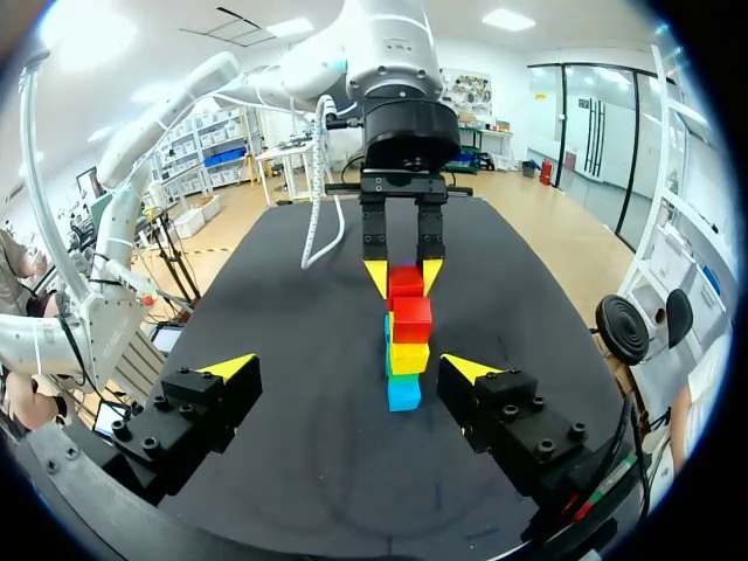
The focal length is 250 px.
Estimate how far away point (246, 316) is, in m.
0.364
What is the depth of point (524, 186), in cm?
305.0
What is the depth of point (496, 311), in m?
0.331
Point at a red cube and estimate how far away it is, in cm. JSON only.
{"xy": [411, 310], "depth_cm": 19.6}
